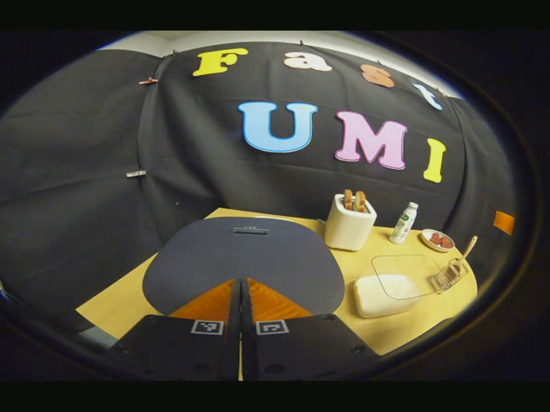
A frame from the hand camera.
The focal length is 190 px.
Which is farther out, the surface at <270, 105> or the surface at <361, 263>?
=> It's the surface at <270, 105>.
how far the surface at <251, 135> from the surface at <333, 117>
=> Just about 38.4 cm.
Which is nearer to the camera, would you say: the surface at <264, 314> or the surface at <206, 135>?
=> the surface at <264, 314>
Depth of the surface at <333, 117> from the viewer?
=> The surface at <333, 117> sits about 69.2 cm away.
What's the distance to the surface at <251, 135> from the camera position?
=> Roughly 76.3 cm.
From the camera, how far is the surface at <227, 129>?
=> Somewhere near 76.2 cm.
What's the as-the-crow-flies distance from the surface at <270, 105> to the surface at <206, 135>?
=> Roughly 33.6 cm.
